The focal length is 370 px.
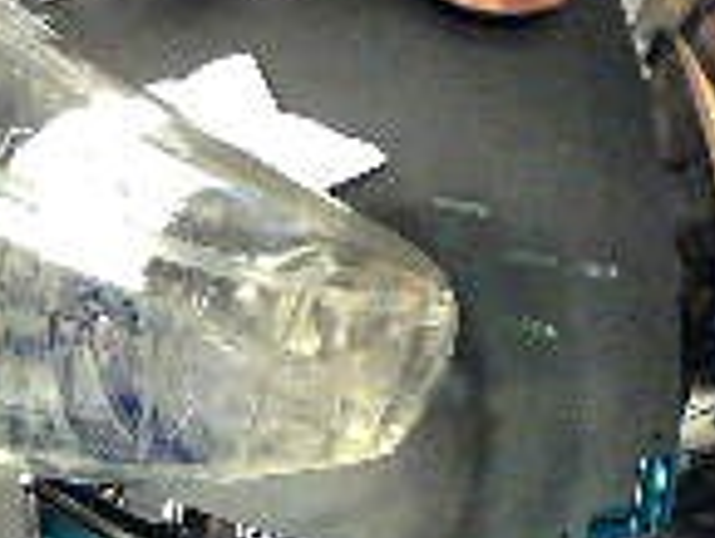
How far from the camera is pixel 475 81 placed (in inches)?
14.87

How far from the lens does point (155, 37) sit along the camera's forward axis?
411 millimetres

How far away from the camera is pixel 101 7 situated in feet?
1.426

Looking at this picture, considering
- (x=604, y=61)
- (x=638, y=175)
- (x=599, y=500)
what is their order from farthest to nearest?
(x=604, y=61) > (x=638, y=175) > (x=599, y=500)

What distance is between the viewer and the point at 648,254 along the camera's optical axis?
0.324 meters

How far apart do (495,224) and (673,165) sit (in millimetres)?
1103

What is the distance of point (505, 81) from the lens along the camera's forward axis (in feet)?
1.237

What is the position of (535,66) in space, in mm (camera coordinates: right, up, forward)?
(220, 247, 381)

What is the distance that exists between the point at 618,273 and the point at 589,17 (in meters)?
0.401

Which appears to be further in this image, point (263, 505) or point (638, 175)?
point (638, 175)

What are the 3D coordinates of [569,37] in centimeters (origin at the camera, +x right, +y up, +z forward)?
(29.3, 31.3, 39.4)

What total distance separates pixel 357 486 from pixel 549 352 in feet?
0.662

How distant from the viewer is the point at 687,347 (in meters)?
0.944

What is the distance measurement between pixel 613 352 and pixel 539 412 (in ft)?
0.308

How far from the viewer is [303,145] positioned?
0.334m

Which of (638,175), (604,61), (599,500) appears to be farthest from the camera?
(604,61)

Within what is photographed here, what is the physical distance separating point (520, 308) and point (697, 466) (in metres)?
1.246

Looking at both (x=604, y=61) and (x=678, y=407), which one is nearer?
(x=678, y=407)

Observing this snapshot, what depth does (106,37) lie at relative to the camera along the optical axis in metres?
0.417

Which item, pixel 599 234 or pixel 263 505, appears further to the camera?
pixel 599 234

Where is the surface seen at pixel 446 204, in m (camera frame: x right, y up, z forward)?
(0.085, 0.060, 0.346)

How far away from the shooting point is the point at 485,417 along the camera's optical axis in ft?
0.999

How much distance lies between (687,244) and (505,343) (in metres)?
1.073
